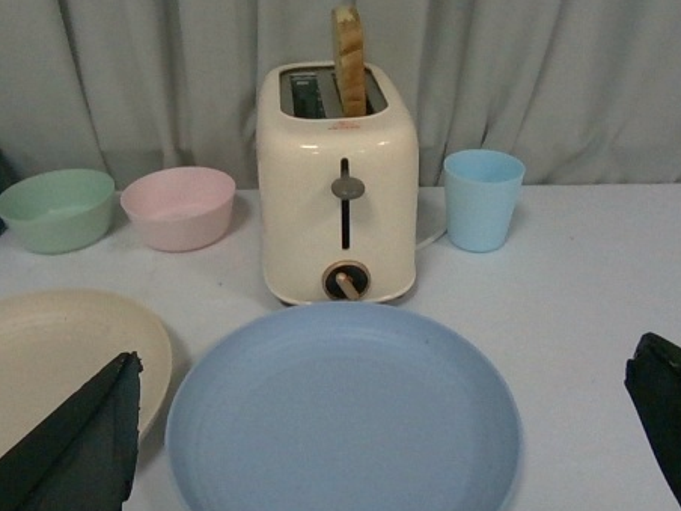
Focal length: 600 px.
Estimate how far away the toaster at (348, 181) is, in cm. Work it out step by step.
Real size ≈ 12.4 cm
Opposite edges: (259, 184), (416, 179)
Size in pixels = √((416 − 259)² + (184 − 179)²) = 157 px
Distance = focal length × real size / size in pixels = 600 × 12.4 / 157 = 47.4 cm
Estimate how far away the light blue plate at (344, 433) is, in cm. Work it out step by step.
Real size ≈ 22.3 cm
Opposite edges: (166, 439), (520, 439)
Size in pixels = 520 − 166 = 354 px
Distance = focal length × real size / size in pixels = 600 × 22.3 / 354 = 37.8 cm
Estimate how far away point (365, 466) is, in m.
0.381
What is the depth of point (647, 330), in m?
0.496
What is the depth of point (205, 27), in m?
0.594
